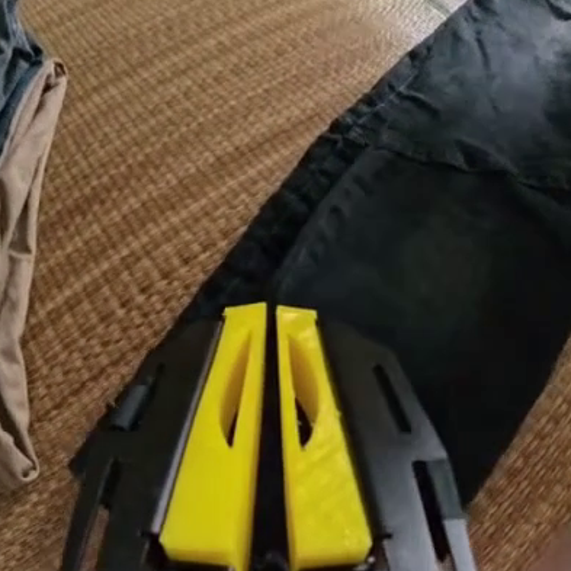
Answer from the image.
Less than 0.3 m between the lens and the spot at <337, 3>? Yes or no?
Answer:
No
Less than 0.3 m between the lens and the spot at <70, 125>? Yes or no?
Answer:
No
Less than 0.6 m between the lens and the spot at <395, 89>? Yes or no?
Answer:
Yes
